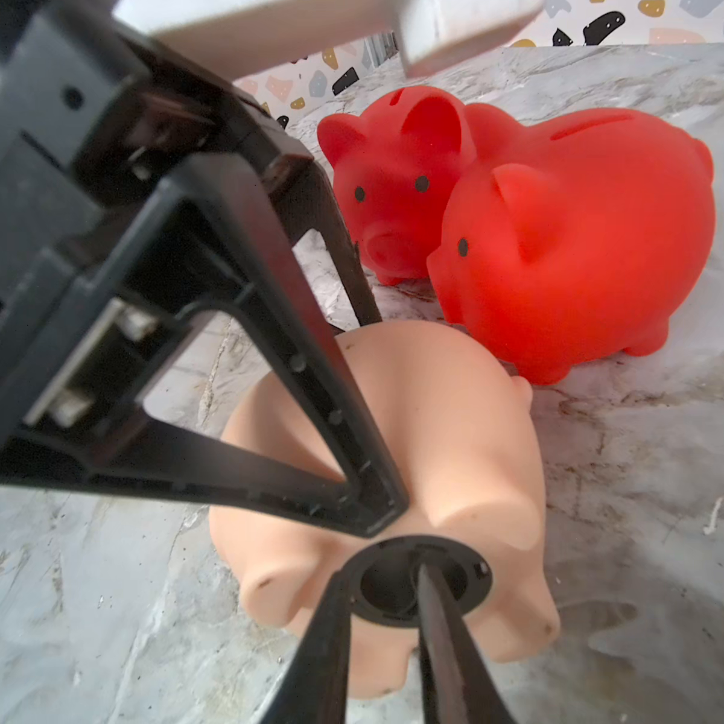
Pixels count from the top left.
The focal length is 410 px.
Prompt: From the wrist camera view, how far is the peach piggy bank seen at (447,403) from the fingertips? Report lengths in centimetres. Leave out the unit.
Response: 4.6

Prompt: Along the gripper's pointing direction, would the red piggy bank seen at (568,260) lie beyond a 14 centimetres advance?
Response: no

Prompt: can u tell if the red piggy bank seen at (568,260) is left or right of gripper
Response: right

